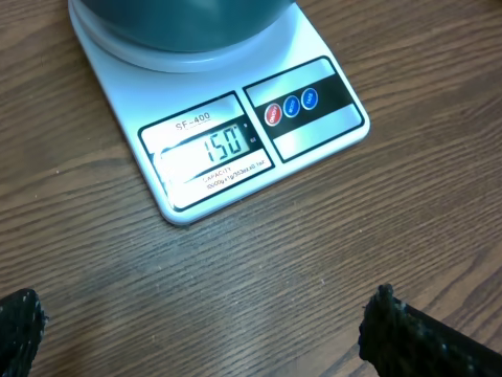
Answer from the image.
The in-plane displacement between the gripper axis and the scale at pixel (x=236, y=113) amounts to 18 millimetres right and 21 millimetres up.
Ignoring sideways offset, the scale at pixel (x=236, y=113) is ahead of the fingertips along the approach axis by 142 millimetres.
